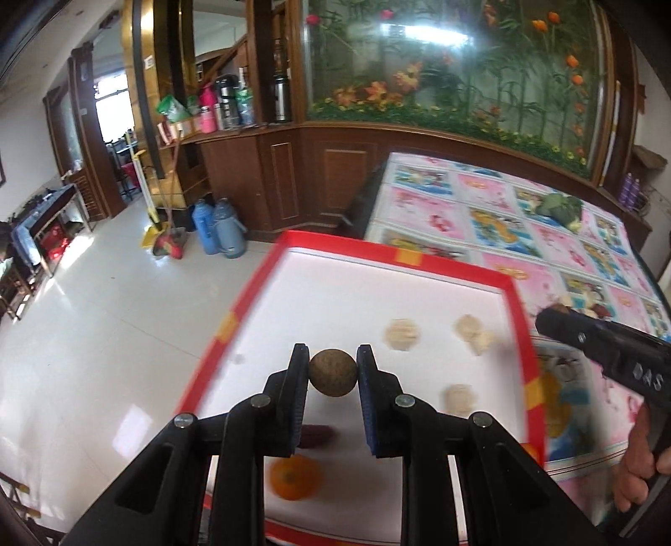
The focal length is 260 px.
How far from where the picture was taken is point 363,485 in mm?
129

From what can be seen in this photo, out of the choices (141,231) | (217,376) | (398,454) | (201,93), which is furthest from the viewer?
(141,231)

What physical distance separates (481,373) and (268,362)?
18.0 centimetres

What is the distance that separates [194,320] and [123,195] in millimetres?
2887

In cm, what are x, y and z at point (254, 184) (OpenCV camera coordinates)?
(-44.9, -57.1, 136.2)

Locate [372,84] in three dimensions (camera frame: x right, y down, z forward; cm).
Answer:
(19.6, -100.1, 100.6)

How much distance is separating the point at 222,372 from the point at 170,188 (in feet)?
6.439

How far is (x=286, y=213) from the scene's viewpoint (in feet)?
5.074

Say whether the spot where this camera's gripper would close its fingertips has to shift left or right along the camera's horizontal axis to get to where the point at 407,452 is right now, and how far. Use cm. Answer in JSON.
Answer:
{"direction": "right", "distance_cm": 2.1}

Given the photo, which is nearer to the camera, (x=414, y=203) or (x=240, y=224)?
(x=414, y=203)

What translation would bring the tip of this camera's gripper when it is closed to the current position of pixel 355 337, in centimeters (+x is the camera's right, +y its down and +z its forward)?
(1.9, 1.0, 8.3)

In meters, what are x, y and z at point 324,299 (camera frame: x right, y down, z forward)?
(-0.008, 0.014, 0.244)

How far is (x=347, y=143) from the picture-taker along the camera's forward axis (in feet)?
3.976

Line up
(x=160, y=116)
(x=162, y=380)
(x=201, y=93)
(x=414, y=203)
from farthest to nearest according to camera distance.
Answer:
(x=201, y=93), (x=160, y=116), (x=162, y=380), (x=414, y=203)

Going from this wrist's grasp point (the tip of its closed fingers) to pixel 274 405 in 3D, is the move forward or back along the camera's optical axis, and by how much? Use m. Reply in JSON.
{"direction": "back", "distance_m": 0.053}

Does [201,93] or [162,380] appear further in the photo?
[201,93]

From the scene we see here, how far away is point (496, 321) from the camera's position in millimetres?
227

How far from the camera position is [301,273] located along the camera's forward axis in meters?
0.269

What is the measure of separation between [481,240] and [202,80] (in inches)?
79.70

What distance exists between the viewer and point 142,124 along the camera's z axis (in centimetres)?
125.1

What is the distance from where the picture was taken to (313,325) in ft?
0.728

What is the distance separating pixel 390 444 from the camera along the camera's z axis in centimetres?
6.6

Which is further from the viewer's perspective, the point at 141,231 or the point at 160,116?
the point at 141,231

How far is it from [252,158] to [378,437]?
1455 mm

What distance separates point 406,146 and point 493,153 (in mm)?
456

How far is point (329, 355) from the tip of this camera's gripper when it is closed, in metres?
0.019

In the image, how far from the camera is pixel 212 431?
0.067m
